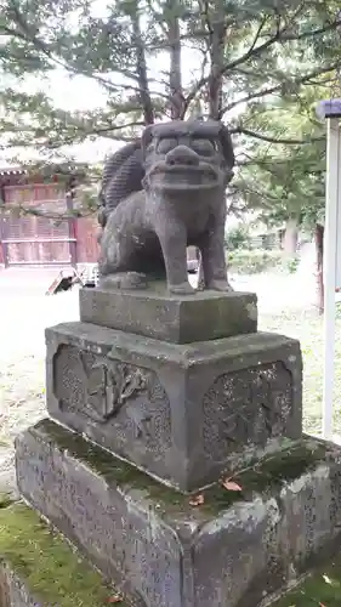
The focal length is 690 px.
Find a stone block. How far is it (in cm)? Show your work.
Position in the image: (175, 398)
Endpoints: (46, 384), (301, 413)
Size in pixels = √((301 - 46)² + (413 - 384)²) = 257 px
Physical size ≈ 95.8 cm
Distance = focal length × physical size / size in pixels = 690 × 95.8 / 257 = 257.2 cm
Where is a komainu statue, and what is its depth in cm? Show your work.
Position in the image: (166, 206)
Endpoints: (137, 287), (195, 120)
Size in pixels = √((195 - 137)² + (287 - 120)²) = 177 px
Physical size ≈ 67.3 cm
Distance = focal length × physical size / size in pixels = 690 × 67.3 / 177 = 262.4 cm
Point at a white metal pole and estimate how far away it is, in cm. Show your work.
Position in the image: (330, 268)
Endpoints: (325, 436), (333, 118)
Size in pixels = √((333 - 325)² + (436 - 118)²) = 318 px
Physical size ≈ 175.8 cm
Distance = focal length × physical size / size in pixels = 690 × 175.8 / 318 = 381.5 cm
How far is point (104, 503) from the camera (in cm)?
256.4
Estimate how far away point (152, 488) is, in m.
2.450
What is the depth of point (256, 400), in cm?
257.6
